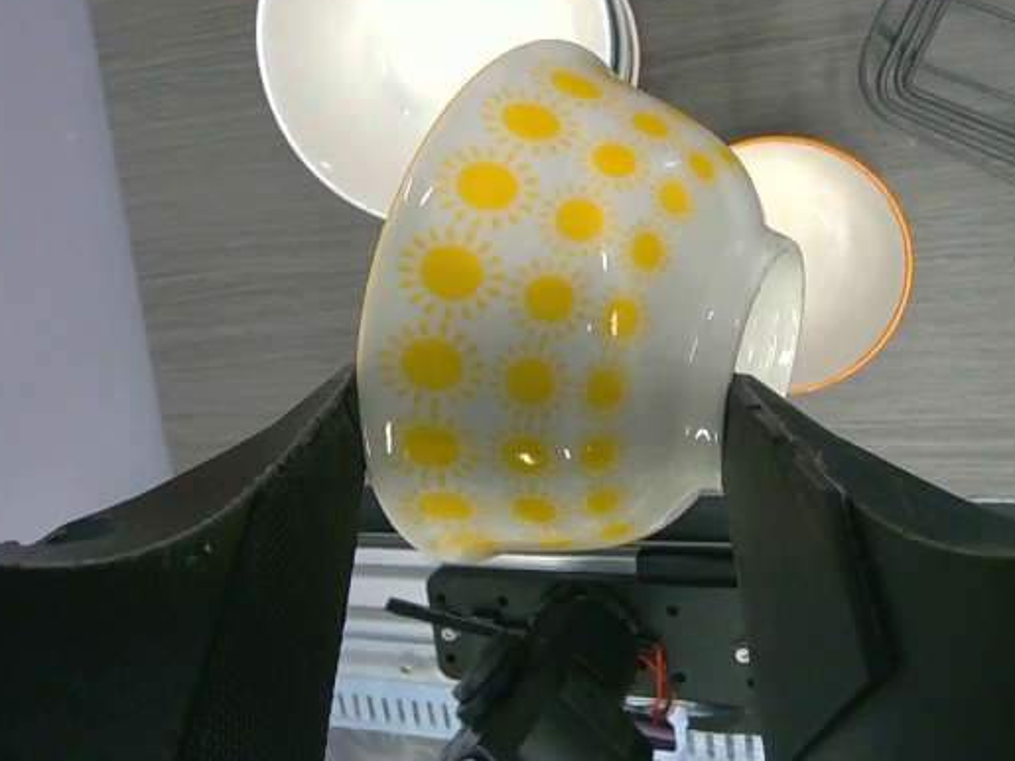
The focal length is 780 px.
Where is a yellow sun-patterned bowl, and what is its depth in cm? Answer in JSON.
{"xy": [578, 273], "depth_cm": 12.4}
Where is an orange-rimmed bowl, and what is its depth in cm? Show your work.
Pixel: (822, 198)
Opposite edges: (809, 139), (863, 365)
Size in the image = sqrt((863 - 809)^2 + (365 - 139)^2) = 232 px
Physical size ≈ 9.5 cm
Depth = focal length * physical size / size in the image = 780 * 9.5 / 232 = 31.9 cm
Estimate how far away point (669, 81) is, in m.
0.382
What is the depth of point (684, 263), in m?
0.132
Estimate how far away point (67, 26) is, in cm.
48.0
